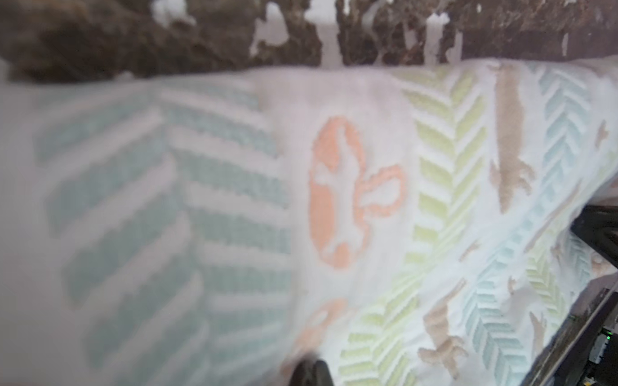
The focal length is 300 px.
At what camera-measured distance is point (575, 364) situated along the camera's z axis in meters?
0.336

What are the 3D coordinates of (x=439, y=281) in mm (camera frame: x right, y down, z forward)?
(50, 32, 115)

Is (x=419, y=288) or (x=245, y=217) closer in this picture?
(x=245, y=217)

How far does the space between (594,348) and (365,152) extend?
47.8cm

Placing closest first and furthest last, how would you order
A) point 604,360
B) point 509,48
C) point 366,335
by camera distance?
1. point 366,335
2. point 509,48
3. point 604,360

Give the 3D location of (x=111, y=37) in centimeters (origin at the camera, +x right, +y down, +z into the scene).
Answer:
(-3.5, -2.6, 5.5)

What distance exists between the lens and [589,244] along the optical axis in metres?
0.211

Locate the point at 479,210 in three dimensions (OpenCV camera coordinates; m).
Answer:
(0.056, 0.006, 0.099)

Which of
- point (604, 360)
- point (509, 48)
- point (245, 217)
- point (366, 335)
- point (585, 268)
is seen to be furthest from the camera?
point (604, 360)

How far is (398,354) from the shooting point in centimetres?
11.4

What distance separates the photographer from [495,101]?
3.73 inches

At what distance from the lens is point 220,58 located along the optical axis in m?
0.066

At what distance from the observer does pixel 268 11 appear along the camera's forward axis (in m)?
0.070

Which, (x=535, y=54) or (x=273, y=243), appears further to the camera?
(x=535, y=54)

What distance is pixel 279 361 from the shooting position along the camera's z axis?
75 millimetres

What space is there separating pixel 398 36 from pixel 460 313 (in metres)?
0.112

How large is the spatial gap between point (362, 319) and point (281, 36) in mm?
83

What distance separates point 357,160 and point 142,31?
0.049 meters

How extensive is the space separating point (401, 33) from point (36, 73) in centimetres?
8.9

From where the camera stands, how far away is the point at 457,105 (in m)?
0.086

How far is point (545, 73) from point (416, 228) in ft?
0.248

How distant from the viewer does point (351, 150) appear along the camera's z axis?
2.71 inches

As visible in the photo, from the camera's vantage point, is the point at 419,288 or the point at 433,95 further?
the point at 419,288
